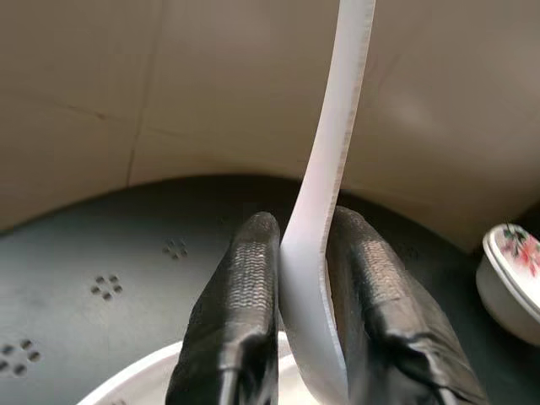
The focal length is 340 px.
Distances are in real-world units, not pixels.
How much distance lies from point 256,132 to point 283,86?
5.4 cm

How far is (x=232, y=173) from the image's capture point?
1.237 ft

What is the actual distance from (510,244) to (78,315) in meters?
0.411

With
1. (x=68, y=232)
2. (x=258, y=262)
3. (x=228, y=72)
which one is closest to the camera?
(x=258, y=262)

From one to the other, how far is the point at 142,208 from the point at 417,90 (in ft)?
0.939

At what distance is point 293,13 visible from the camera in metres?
0.273

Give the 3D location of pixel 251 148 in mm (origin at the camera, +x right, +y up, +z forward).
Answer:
(-19, 51, 358)

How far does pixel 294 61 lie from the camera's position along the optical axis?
0.300 m

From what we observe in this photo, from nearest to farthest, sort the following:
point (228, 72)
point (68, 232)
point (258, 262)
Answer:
point (258, 262) → point (68, 232) → point (228, 72)

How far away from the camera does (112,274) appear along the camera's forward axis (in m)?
0.223

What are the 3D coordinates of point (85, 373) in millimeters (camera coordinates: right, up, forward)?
(-95, -92, 177)

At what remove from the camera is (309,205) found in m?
0.077

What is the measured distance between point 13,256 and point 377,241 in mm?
224

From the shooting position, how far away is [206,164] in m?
0.365

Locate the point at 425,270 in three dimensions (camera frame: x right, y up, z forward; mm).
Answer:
(167, -78, 363)

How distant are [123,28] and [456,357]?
0.291 metres

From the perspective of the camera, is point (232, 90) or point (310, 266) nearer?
point (310, 266)

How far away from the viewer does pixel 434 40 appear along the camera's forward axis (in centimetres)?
30.9

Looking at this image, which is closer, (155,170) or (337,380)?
(337,380)

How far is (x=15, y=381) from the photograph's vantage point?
0.537 feet

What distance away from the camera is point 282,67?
30.2cm

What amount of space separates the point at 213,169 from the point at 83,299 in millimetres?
196

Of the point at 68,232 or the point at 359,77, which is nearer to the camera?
the point at 359,77
